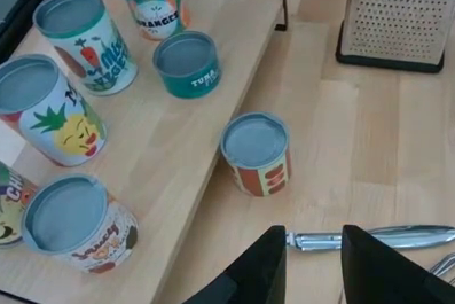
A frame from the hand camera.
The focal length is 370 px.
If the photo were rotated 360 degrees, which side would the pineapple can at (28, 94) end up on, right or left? left
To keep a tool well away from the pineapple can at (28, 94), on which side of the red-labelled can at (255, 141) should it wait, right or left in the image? right
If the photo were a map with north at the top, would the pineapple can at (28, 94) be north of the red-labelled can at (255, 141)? yes
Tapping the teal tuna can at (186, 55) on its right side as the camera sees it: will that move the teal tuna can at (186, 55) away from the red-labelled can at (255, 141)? yes
